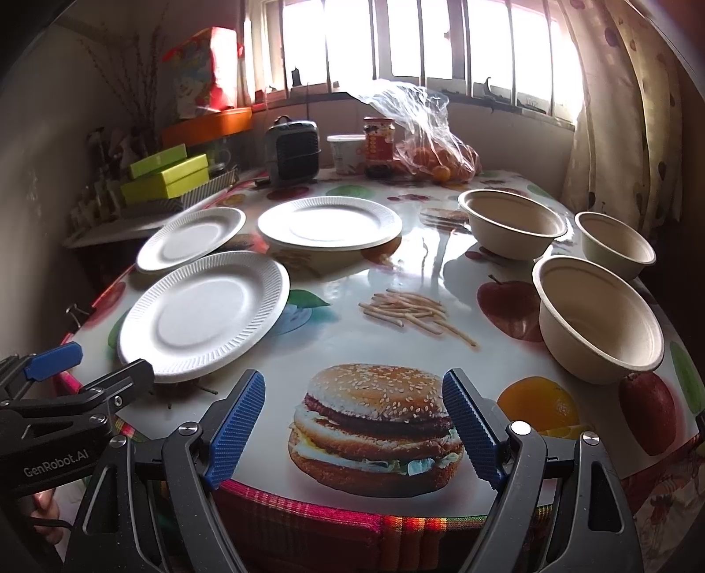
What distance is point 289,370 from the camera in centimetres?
16.9

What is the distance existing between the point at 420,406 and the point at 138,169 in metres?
0.703

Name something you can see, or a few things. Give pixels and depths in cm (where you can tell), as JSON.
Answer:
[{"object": "table", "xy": [440, 273], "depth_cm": 24.7}, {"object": "upturned bowl", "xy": [505, 233], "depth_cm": 22.0}, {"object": "small bowl", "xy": [617, 242]}]

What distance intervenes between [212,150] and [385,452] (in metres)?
0.837

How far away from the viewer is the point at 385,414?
140 mm

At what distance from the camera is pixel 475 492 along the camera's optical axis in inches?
3.84

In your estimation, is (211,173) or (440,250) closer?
(440,250)

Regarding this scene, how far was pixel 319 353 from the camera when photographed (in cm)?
17.9

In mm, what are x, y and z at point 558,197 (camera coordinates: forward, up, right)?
(649, 334, 678)

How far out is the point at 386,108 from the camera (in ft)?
1.665

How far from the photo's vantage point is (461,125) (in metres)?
0.617

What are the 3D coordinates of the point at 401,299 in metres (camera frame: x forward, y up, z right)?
(0.219, -0.001, 0.041)

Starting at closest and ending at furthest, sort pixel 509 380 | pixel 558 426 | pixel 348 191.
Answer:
pixel 558 426
pixel 509 380
pixel 348 191

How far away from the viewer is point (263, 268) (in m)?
0.254

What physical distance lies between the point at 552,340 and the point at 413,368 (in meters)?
0.100

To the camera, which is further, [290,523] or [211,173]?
[211,173]

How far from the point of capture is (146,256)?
30.3 centimetres

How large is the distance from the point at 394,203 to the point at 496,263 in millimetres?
199
